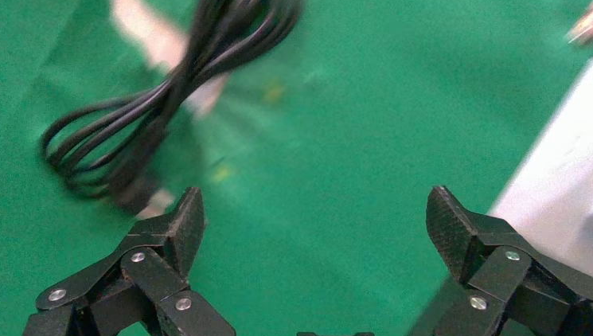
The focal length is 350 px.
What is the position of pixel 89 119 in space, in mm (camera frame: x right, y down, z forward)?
(-143, -34, 237)

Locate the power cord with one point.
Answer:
(171, 86)

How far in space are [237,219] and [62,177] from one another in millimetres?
123

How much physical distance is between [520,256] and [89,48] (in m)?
0.278

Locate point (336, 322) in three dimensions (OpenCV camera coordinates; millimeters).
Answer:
(30, 118, 261)

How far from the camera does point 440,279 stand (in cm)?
26.5

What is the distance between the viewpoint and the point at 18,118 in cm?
24.2

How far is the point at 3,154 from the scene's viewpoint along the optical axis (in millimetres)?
243

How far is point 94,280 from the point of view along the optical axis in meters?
0.096

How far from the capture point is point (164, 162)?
9.77 inches

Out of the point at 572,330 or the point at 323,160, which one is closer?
the point at 572,330

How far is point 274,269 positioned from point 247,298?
29 mm

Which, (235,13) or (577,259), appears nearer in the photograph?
(235,13)

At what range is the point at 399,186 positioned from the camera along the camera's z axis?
263 millimetres

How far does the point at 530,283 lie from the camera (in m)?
0.099

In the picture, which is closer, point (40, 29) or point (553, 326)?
point (553, 326)

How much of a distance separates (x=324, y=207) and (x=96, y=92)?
7.21 inches

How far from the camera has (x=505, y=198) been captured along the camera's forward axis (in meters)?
0.268
